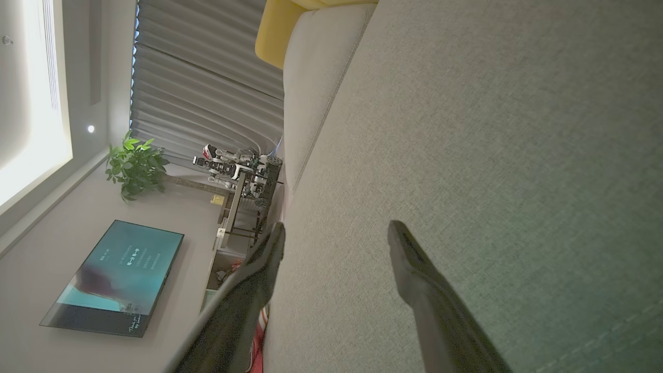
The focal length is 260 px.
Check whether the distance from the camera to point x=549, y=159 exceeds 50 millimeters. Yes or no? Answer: yes
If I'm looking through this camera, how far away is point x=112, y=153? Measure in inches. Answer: 129.9 inches
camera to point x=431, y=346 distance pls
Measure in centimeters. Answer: 6.7 centimeters
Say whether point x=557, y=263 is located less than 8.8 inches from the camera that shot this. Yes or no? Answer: yes
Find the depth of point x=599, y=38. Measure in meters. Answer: 0.111 meters
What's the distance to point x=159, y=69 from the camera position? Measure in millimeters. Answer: 3314 millimeters
